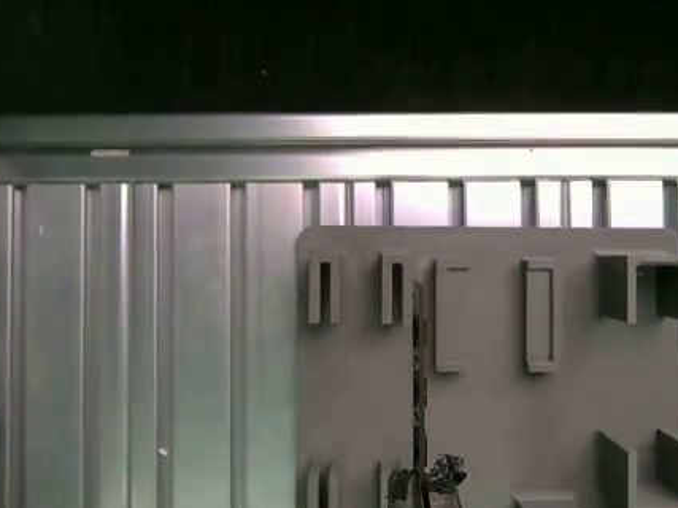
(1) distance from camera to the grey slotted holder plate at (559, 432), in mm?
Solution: It's 330 mm away.
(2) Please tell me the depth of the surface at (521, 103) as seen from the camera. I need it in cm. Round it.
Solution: The camera is 113 cm from the surface at (521, 103).
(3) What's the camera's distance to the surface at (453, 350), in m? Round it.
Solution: Approximately 0.32 m.
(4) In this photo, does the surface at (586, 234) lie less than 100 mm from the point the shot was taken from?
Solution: Nope.
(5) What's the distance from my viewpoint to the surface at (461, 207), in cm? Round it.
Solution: That's 34 cm.
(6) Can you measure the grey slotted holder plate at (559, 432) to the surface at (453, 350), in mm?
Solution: Estimated: 75 mm.
